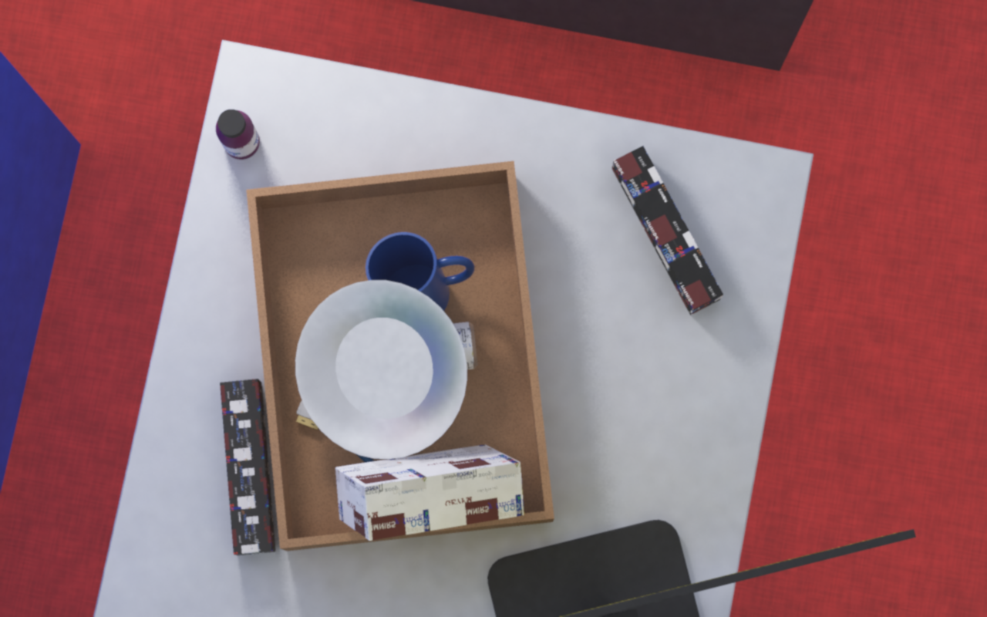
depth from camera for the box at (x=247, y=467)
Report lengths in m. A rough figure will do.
About 2.5 m.
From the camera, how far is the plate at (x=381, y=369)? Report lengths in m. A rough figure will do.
About 2.4 m.
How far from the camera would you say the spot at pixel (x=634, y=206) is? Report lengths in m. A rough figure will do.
About 2.5 m.
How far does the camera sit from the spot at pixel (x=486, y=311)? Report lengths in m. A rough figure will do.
About 2.5 m.
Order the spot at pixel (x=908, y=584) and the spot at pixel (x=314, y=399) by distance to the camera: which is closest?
The spot at pixel (x=314, y=399).
